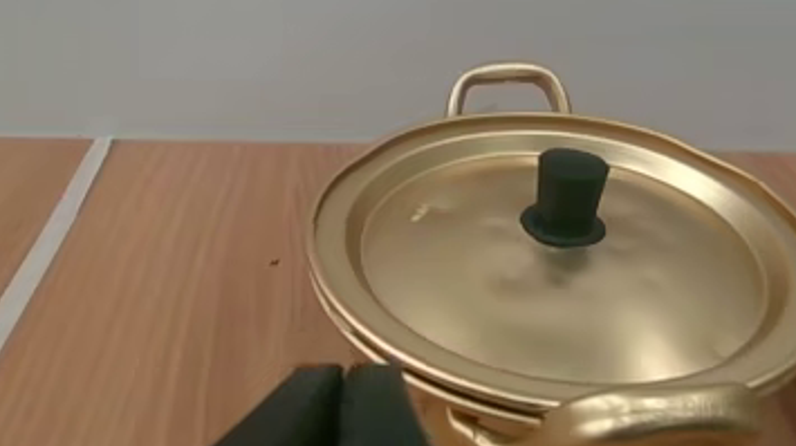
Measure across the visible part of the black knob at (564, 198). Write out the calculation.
Real size: about 3.1 cm
Edge pixels: (561, 245), (568, 149)
Size in pixels = sqrt((568 - 561)^2 + (245 - 149)^2) = 96 px
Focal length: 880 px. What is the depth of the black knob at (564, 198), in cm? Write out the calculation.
Depth = focal length * real size / size in pixels = 880 * 3.1 / 96 = 28.4 cm
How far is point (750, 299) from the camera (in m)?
0.269
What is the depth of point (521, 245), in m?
0.275
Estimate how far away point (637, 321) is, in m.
0.252
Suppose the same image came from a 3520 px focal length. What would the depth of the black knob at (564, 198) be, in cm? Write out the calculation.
Depth = focal length * real size / size in pixels = 3520 * 3.1 / 96 = 113.7 cm
